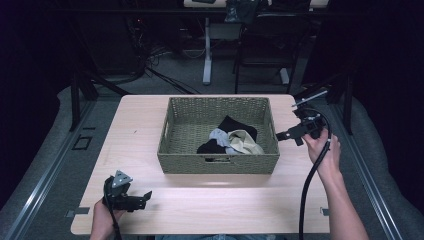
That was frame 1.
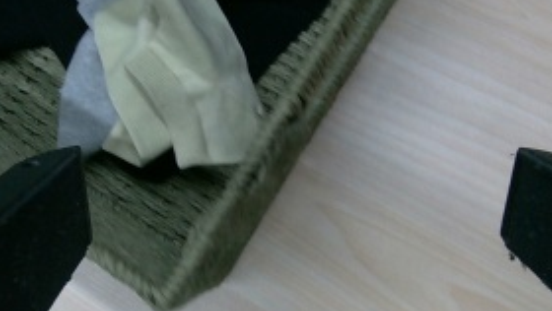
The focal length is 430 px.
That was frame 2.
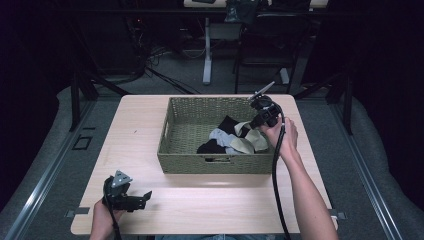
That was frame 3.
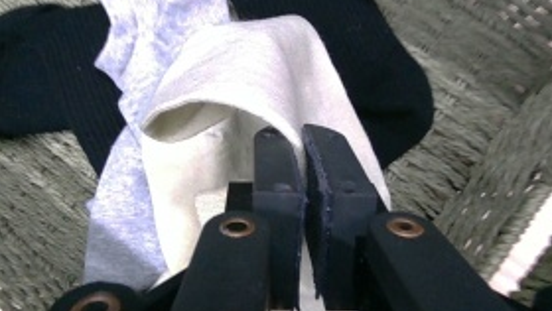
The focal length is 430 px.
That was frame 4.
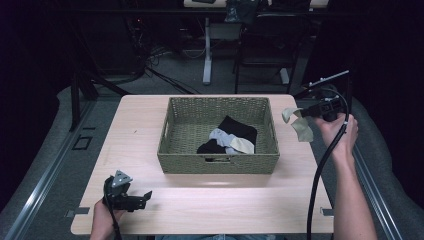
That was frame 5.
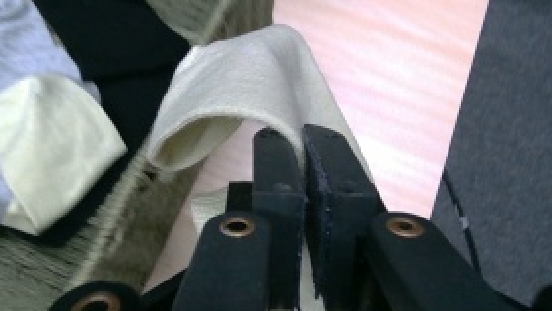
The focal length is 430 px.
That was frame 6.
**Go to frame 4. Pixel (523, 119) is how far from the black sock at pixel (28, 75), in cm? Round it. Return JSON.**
{"result_cm": 25}

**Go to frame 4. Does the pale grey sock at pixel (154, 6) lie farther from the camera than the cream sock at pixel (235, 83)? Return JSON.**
{"result": true}

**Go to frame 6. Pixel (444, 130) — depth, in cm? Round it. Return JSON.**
{"result_cm": 33}

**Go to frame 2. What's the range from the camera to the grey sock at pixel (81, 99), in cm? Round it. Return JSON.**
{"result_cm": 25}

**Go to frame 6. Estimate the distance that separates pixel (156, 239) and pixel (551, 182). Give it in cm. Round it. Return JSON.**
{"result_cm": 98}

